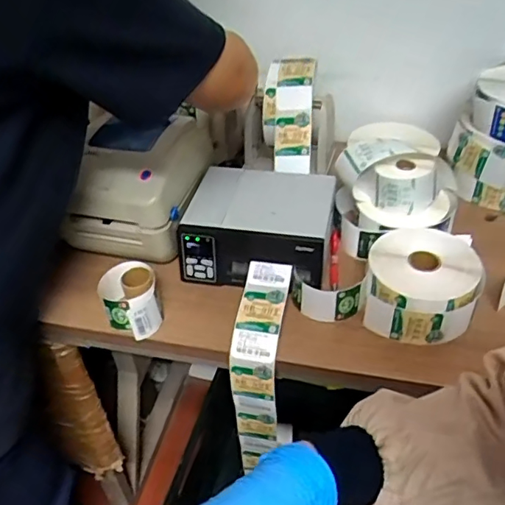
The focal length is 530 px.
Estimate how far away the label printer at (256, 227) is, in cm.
85.7
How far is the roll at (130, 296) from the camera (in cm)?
77.6
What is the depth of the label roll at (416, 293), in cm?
76.0
